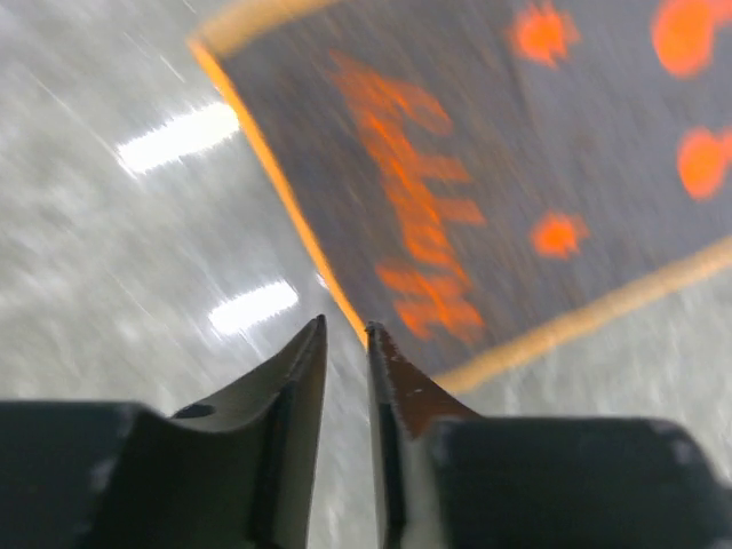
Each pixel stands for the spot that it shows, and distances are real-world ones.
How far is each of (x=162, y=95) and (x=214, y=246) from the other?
7.9cm

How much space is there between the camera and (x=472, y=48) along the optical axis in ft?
0.777

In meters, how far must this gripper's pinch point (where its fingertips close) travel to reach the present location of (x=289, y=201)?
0.117

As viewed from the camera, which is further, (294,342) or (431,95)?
(431,95)

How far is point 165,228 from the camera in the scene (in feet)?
0.774

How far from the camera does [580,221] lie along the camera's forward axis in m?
0.283

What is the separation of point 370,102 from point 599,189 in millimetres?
156

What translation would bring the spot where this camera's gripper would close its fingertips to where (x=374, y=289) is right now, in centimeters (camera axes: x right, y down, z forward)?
(1.2, -1.0, 12.2)

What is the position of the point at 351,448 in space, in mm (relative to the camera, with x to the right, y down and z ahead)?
(-9, 118, 307)

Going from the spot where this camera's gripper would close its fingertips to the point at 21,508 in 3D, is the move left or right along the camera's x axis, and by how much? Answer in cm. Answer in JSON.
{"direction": "left", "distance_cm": 1.7}

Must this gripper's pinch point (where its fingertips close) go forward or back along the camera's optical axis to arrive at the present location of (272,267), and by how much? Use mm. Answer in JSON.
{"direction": "forward", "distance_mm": 105}

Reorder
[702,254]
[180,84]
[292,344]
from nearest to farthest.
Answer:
[292,344], [180,84], [702,254]

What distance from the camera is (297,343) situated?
0.119m

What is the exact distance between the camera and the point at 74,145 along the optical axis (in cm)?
21.5

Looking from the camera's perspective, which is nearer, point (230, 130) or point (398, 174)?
point (230, 130)

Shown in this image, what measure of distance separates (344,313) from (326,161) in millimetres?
90

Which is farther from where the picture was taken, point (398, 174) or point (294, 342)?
point (398, 174)

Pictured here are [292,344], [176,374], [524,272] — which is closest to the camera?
[292,344]

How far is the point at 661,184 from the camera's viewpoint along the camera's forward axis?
28.7 centimetres

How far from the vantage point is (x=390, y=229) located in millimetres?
261

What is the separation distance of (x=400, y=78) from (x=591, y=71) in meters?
0.113

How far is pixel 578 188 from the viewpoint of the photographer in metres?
0.276

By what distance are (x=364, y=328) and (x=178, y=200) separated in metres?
0.128

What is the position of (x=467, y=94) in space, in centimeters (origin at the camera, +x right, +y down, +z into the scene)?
(5.6, -10.0, 24.4)

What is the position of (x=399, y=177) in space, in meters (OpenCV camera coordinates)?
(0.020, -0.056, 0.252)

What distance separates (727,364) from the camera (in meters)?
0.352

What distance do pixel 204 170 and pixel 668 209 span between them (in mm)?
292
